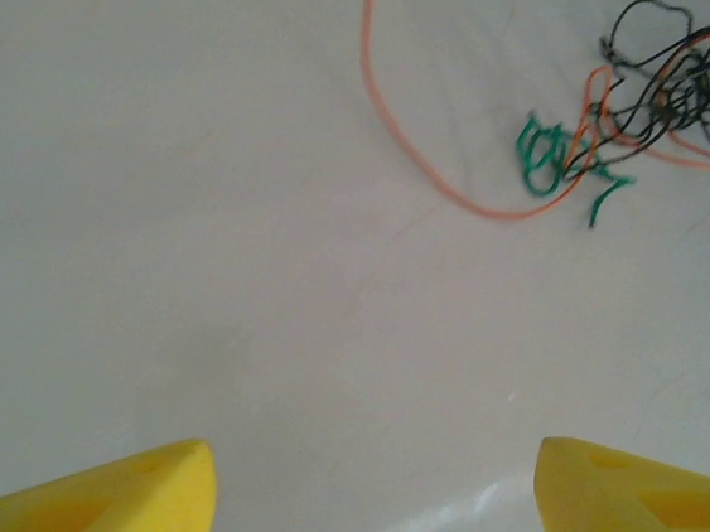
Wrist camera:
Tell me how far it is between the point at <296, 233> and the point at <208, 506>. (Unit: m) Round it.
They're about 0.12 meters apart.
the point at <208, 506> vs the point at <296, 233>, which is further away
The point at <296, 233> is further.
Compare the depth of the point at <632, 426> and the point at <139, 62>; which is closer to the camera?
That would be the point at <139, 62>.
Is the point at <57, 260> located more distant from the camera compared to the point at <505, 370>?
no
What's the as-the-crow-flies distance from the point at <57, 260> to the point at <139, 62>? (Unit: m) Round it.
Around 0.08 meters, point to point.
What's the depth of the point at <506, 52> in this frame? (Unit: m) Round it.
Approximately 0.24 meters.
